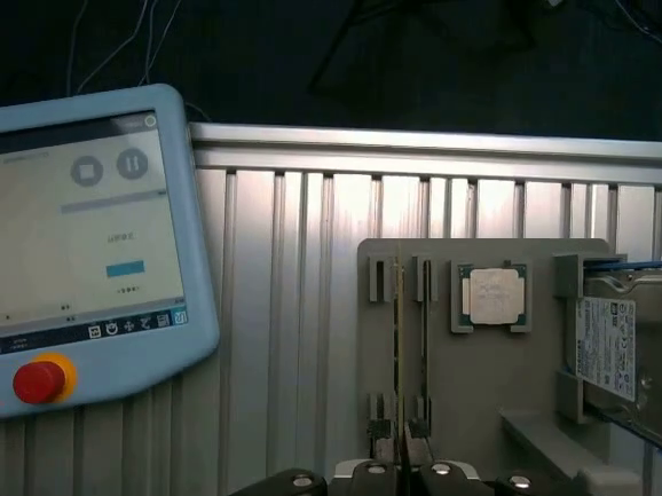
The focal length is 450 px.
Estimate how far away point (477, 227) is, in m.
0.373
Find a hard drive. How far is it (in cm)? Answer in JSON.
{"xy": [653, 360], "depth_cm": 25.5}
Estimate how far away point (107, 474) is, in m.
0.365
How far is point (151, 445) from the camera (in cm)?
36.6
